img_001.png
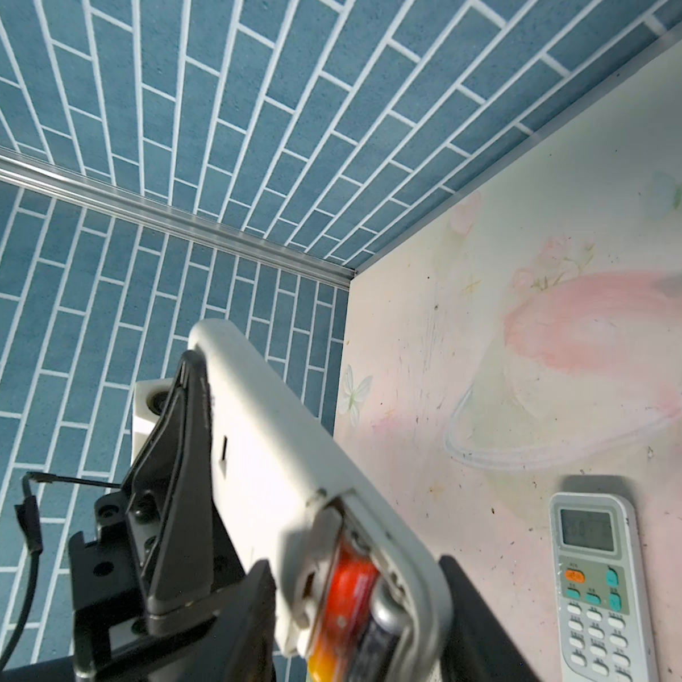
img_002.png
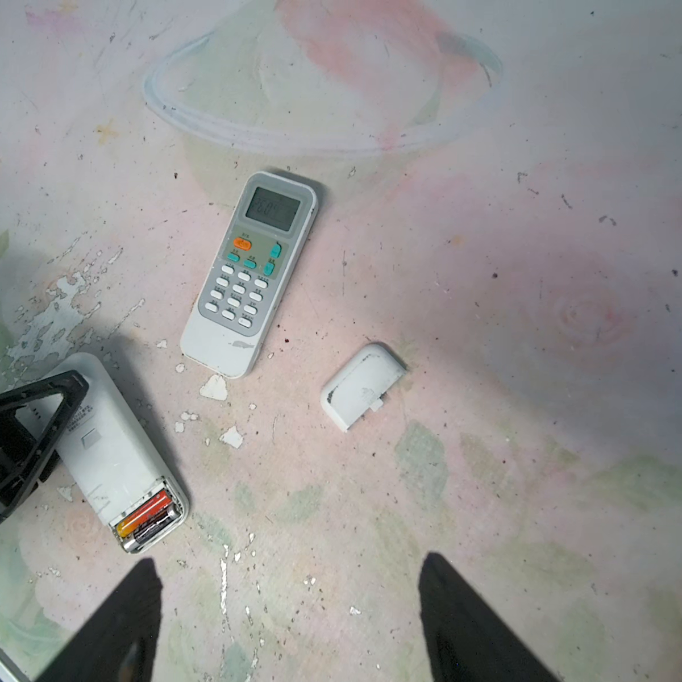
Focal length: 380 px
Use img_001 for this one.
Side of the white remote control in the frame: right.
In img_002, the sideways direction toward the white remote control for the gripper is left.
